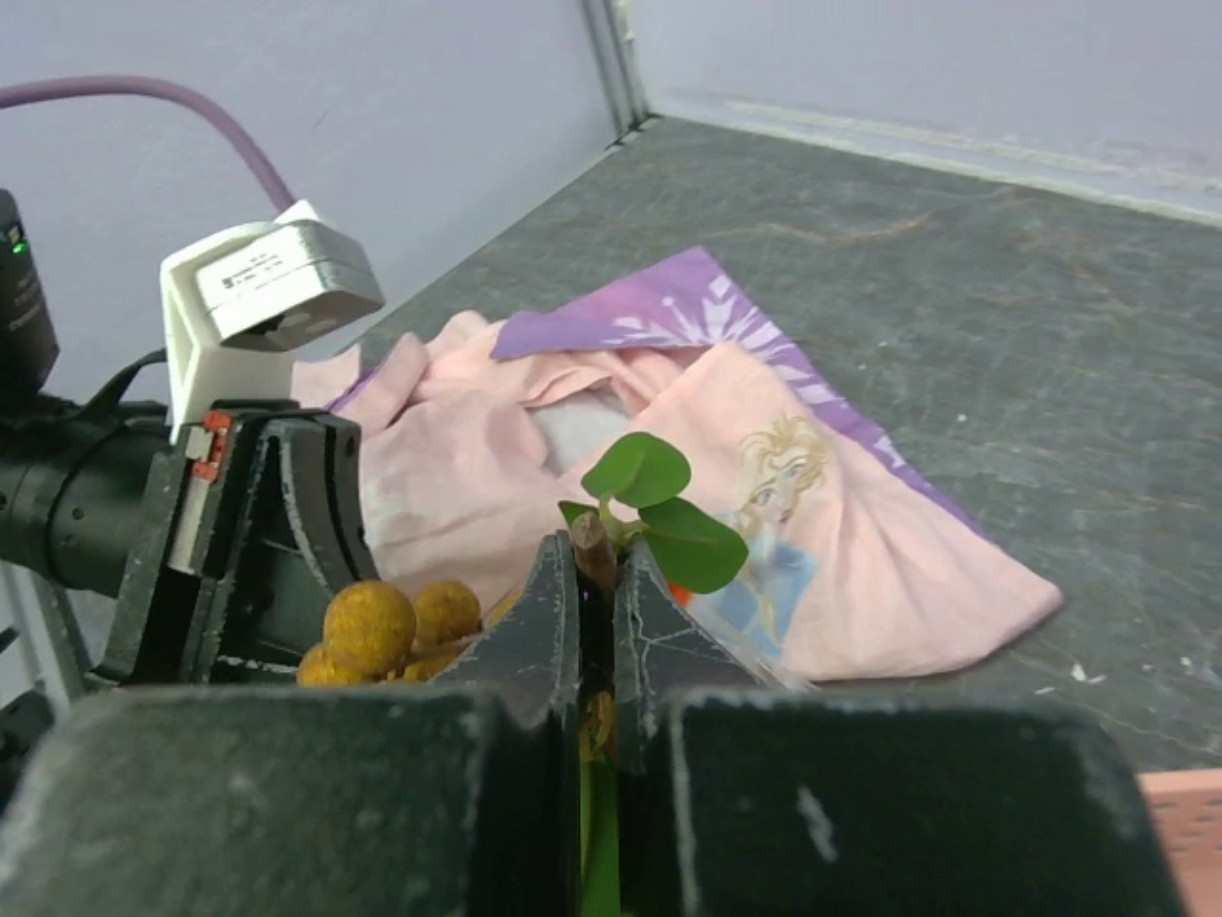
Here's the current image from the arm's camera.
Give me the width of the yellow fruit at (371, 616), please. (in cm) 2.1 centimetres
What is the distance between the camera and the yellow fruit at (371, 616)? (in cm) 17.3 centimetres
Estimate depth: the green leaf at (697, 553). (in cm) 17.2 centimetres
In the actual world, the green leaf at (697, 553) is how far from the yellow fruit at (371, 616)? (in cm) 7.7 centimetres
